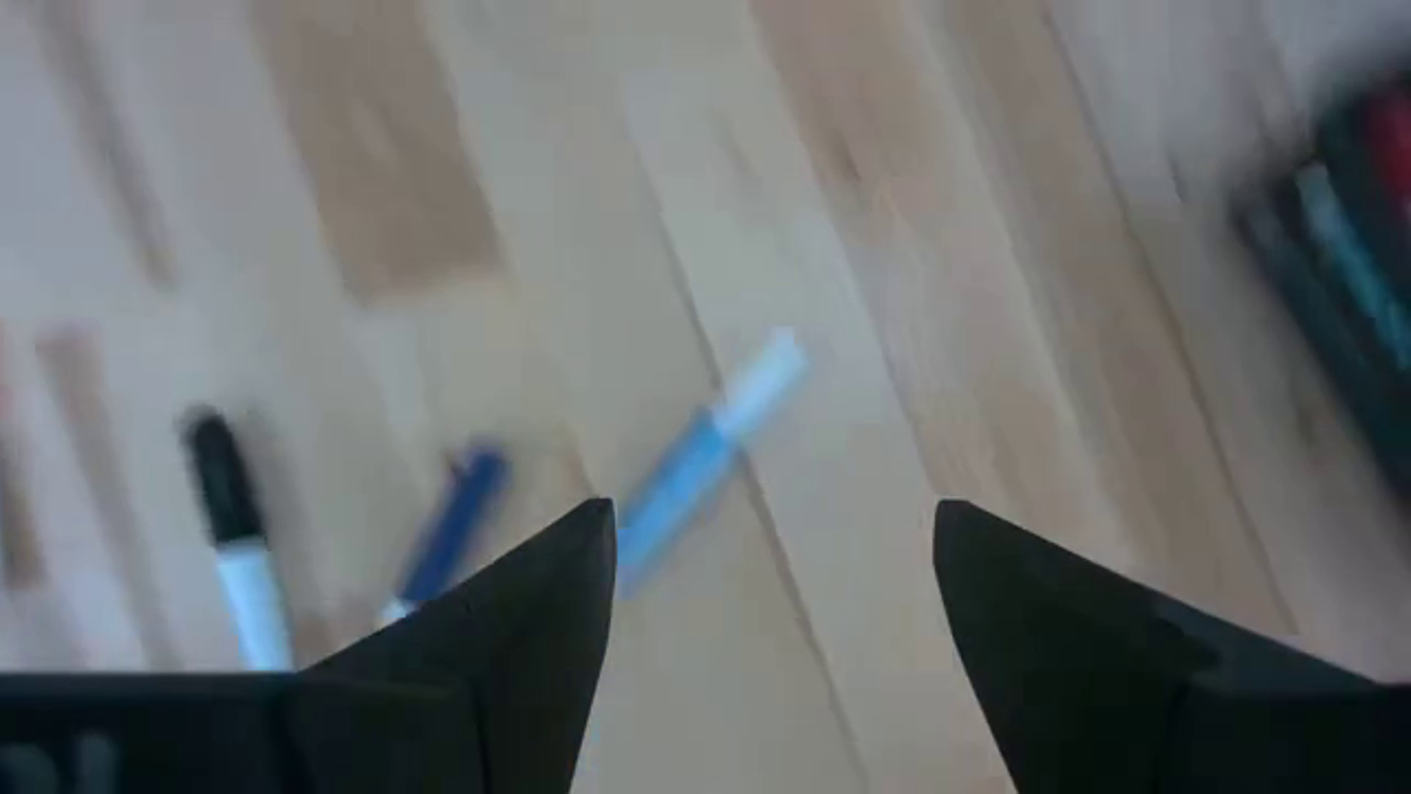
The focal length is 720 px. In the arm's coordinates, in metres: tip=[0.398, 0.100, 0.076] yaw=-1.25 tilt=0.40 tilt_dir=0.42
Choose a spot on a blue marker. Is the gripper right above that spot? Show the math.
Blue marker: pixel (706, 451)
Spot straight below the gripper: (757, 479)
Gap right in the image ~ -0.014 m
Gap up in the image ~ 0.008 m
Image right, in the arm's axes = (cos(yaw), sin(yaw)) = (cos(-1.25), sin(-1.25)) = (0.315, -0.949)
Image up, in the arm's axes = (-sin(yaw), cos(yaw)) = (0.949, 0.315)
Move = gap right * image right + gap up * image up = -0.014 * (0.315, -0.949) + 0.008 * (0.949, 0.315) = (0.003, 0.016) m
New position = tip + move = (0.398, 0.100) + (0.003, 0.016) = (0.401, 0.116) m
Length of the move = sqrt(0.003**2 + 0.016**2) = 0.016 m
Lined up (within 0.02 m)? 0.016 < 0.02, so yes
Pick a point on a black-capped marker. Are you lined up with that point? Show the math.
Black-capped marker: pixel (221, 530)
Spot straight below the gripper: (757, 479)
Gap right in the image ~ -0.143 m
Gap up in the image ~ -0.014 m
Image right, in the arm's axes = (cos(yaw), sin(yaw)) = (cos(-1.25), sin(-1.25)) = (0.315, -0.949)
Image up, in the arm's axes = (-sin(yaw), cos(yaw)) = (0.949, 0.315)
Move = gap right * image right + gap up * image up = -0.143 * (0.315, -0.949) + (-0.014) * (0.949, 0.315) = (-0.058, 0.131) m
New position = tip + move = (0.398, 0.100) + (-0.058, 0.131) = (0.340, 0.231) m
Length of the move = sqrt((-0.058)**2 + 0.131**2) = 0.143 m
Lined up (within 0.02 m)? 0.143 >= 0.02, so no
